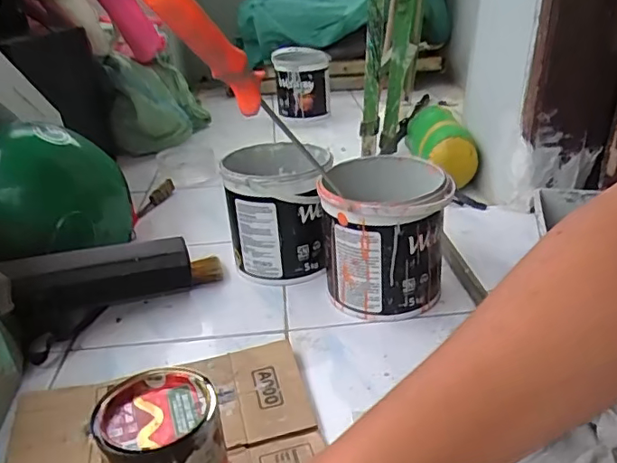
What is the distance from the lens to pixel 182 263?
848mm

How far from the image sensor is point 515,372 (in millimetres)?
230

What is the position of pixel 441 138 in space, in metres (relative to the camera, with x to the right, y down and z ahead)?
(0.291, -0.200, 1.197)

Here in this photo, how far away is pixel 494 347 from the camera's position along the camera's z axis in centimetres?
23.9

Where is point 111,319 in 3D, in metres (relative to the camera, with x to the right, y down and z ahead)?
(-0.289, 0.131, 0.811)

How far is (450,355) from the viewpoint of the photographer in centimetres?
24.9

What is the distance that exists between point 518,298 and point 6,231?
0.741 meters

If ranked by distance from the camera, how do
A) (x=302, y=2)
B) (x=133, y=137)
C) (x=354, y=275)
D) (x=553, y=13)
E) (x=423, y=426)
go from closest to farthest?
(x=423, y=426) < (x=354, y=275) < (x=553, y=13) < (x=133, y=137) < (x=302, y=2)

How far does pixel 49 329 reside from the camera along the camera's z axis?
788mm

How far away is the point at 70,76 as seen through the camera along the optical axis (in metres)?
1.328

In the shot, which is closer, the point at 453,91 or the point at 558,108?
the point at 558,108

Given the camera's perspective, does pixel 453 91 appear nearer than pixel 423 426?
No

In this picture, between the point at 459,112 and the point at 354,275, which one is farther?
the point at 459,112

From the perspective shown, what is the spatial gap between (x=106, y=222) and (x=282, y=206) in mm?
345

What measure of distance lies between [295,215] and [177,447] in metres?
0.479

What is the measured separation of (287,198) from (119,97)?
2.811ft

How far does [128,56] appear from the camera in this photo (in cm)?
156.5

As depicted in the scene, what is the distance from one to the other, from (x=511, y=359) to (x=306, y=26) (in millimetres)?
2201

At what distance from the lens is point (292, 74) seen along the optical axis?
1.831 m

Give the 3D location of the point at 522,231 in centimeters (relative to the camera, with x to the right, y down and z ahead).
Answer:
(37.6, 0.0, 94.2)

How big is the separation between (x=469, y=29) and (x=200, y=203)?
192.0 centimetres

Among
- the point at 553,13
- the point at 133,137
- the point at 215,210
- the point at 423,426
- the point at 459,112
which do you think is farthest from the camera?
the point at 459,112

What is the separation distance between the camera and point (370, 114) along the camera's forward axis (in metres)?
1.454
